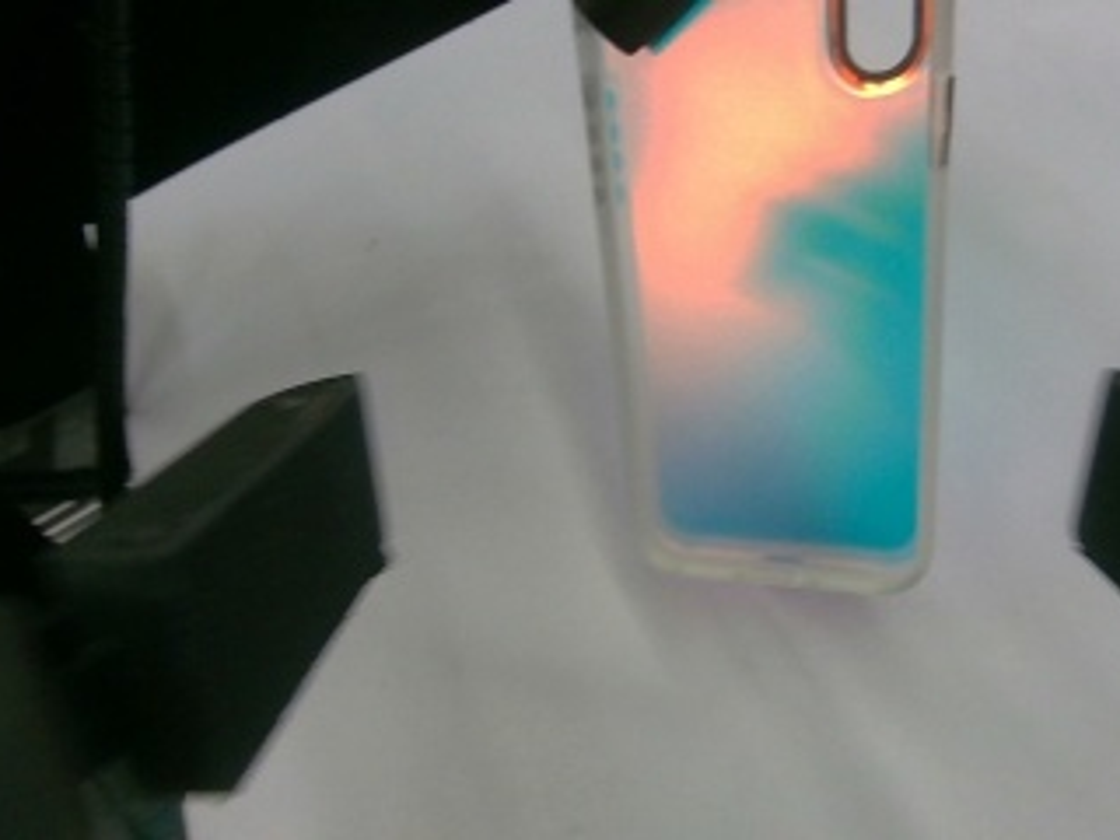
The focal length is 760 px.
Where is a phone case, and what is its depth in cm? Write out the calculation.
Position in the image: (771, 145)
Edge pixels: (614, 295), (936, 295)
Apparent size = 936 - 614 = 322 px
Actual size ≈ 6.8 cm
Depth = focal length * actual size / apparent size = 760 * 6.8 / 322 = 16.0 cm
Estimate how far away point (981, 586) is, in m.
0.214
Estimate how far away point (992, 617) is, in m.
0.208
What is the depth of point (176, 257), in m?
0.398
